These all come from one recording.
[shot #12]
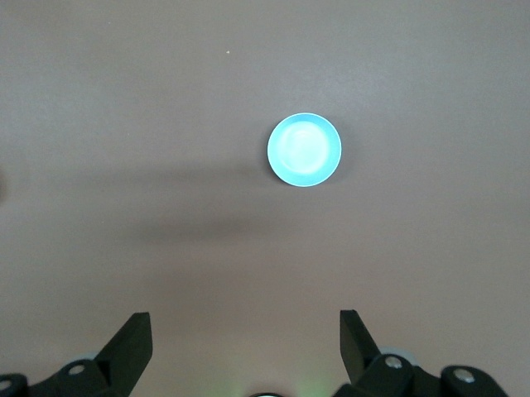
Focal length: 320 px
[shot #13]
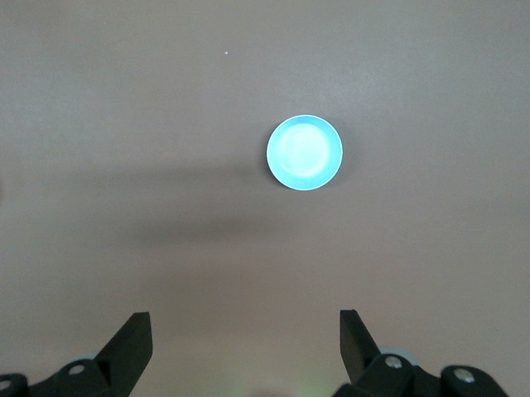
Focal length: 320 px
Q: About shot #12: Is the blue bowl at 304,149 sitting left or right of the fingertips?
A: Hmm, right.
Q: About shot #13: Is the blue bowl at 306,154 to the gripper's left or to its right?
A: Right, judging by the image.
